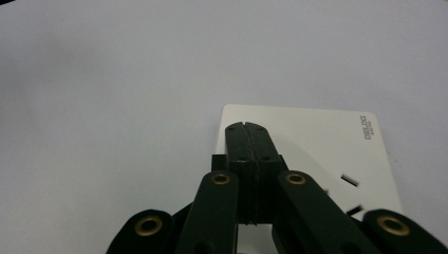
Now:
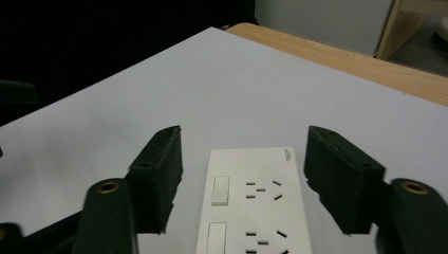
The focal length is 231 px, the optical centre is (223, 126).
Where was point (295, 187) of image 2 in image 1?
[387, 193]
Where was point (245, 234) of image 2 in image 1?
out of view
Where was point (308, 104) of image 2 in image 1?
[380, 44]
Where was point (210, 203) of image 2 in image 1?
hidden
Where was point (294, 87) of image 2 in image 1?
[356, 17]
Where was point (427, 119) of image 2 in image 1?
out of view
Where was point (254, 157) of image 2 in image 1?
[303, 124]
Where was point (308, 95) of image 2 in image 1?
[379, 31]
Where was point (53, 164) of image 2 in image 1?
out of view
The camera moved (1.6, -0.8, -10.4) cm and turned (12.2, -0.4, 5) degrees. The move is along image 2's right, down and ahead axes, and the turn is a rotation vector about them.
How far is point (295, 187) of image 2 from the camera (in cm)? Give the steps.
Match in image 1: (387, 193)
Lens distortion: small
Without the rotation = (387, 193) rotated by (-12.2, 0.4, -5) degrees = (411, 235)
Shift in x = 411 - 295 = 116 px
Pixels from centre = 411 - 223 = 188 px
Depth = (focal length * move right - pixels from centre * move ahead) / shift = (231 * 1.6 - 188 * (-10.4)) / 116 = (369.6 - (-1955.2)) / 116 = 2324.8 / 116 = 20.0 cm
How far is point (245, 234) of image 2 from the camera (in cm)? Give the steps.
Match in image 1: out of view, so can't triangulate
Depth: about 17.6 cm
